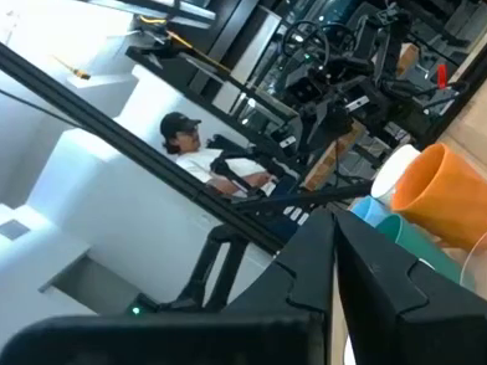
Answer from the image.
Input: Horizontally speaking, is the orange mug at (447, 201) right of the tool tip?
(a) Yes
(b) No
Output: a
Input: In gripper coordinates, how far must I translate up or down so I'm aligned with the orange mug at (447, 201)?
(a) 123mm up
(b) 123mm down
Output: b
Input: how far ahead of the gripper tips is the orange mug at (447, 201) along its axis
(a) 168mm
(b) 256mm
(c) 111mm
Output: b
